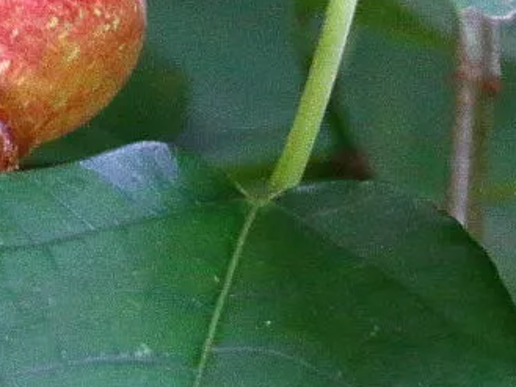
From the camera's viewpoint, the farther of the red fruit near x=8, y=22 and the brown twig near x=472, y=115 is the brown twig.
